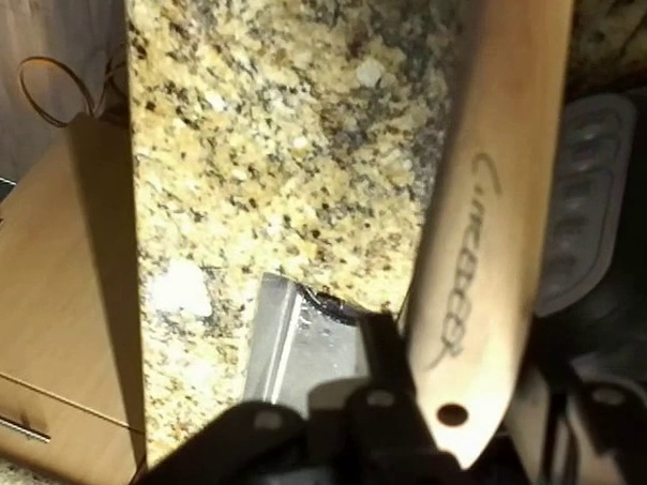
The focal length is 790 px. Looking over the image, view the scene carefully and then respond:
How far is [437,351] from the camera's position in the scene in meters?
0.156

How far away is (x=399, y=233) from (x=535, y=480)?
0.322m

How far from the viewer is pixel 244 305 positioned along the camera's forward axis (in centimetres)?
56.9

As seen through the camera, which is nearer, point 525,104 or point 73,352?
point 525,104

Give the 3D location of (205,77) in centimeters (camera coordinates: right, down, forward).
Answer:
(-6.3, -8.7, 42.3)

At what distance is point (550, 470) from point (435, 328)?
1.38 inches

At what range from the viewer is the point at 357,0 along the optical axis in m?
0.360

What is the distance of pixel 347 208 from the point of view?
0.458m

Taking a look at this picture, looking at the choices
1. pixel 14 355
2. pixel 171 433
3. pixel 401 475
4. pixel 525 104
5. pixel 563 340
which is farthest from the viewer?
pixel 14 355

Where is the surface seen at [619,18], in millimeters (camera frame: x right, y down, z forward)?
(119, -90, 325)

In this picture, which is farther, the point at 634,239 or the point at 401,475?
the point at 634,239

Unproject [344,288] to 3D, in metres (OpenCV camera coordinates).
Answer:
(0.014, 0.030, 0.513)

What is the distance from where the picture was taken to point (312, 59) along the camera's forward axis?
1.283 feet

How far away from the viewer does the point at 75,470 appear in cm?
116.2

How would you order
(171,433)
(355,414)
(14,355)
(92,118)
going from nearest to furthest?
(355,414) < (171,433) < (14,355) < (92,118)

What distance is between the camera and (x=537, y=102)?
0.505 ft

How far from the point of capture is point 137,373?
128.6cm

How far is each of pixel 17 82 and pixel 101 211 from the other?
1.696 feet

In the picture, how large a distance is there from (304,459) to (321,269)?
1.279 ft

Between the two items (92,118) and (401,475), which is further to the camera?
(92,118)

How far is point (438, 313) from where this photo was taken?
15.6 cm

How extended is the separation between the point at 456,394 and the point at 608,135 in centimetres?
14.4

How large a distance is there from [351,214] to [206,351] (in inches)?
9.21
